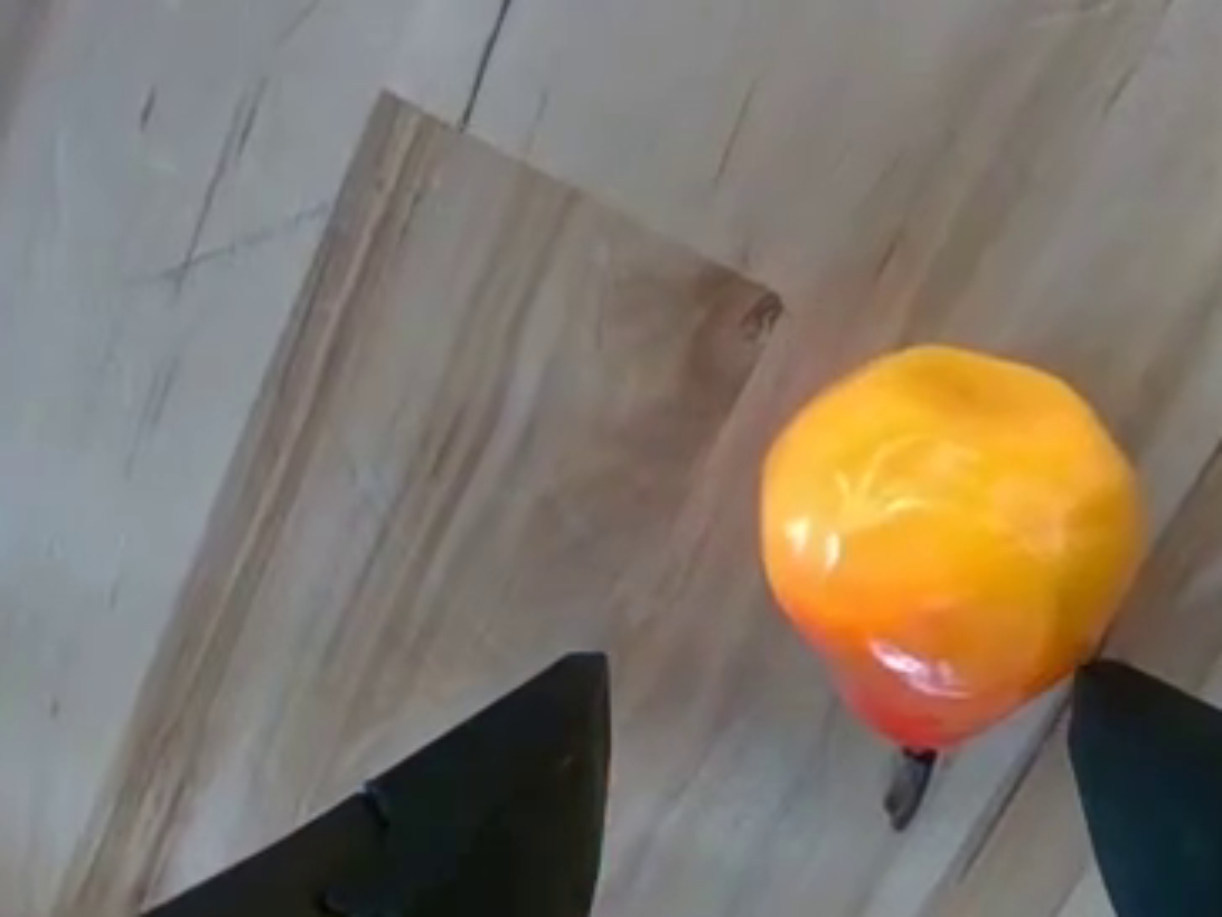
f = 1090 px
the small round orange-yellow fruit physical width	0.030 m
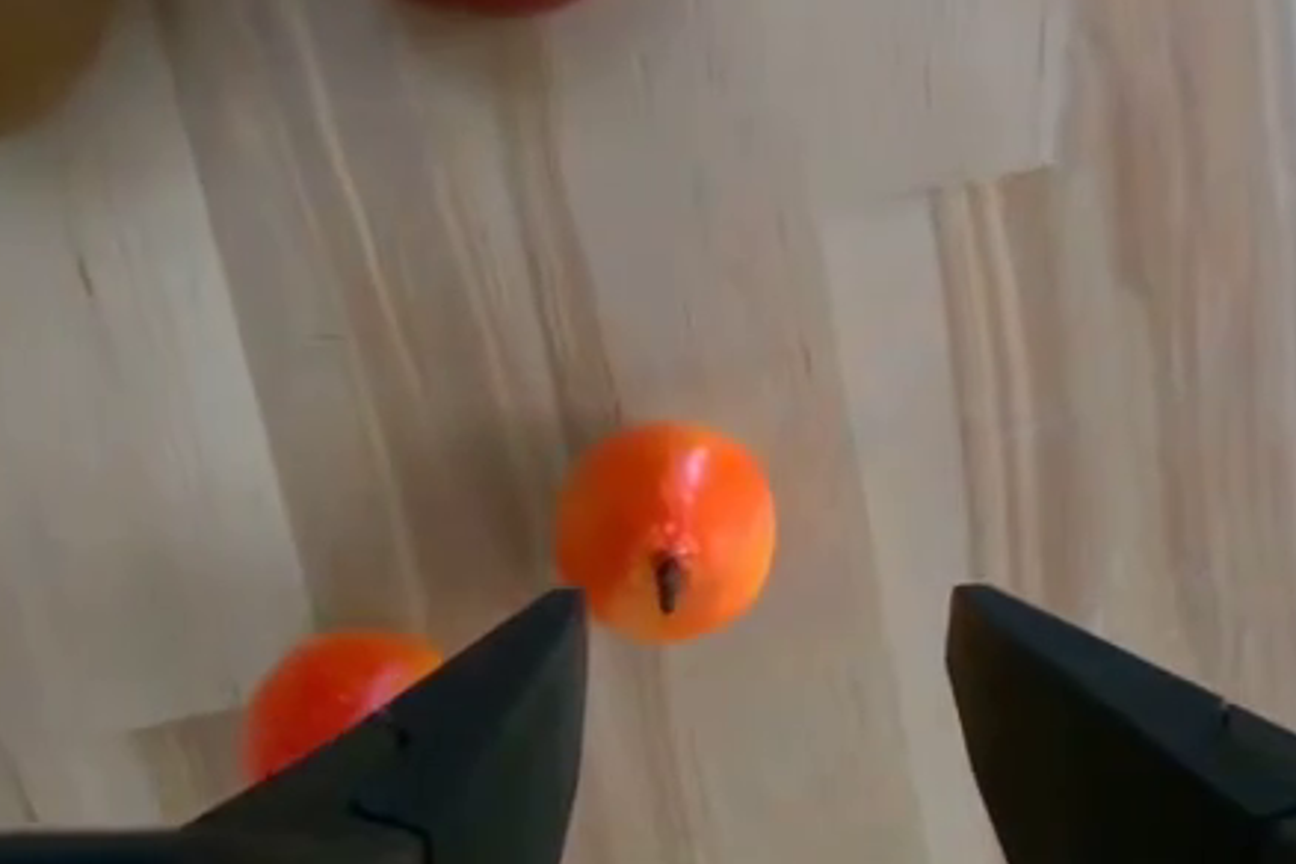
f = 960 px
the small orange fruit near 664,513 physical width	0.031 m
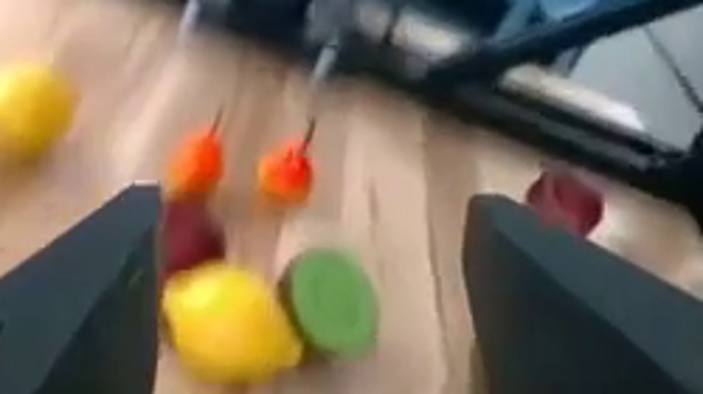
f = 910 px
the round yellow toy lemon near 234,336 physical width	0.047 m
